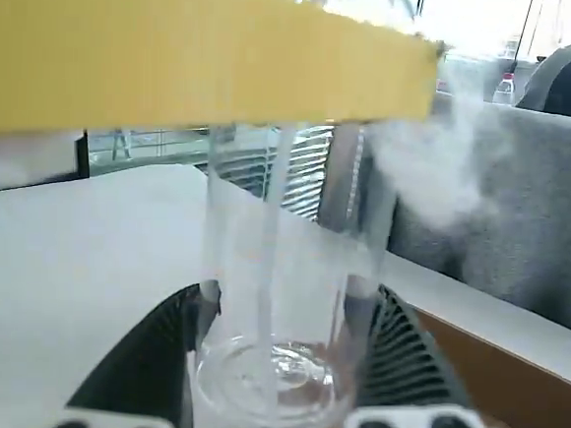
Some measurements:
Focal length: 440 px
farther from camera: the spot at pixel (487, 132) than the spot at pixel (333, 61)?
yes
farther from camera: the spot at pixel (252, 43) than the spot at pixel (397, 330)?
no
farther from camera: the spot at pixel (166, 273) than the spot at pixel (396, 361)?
yes
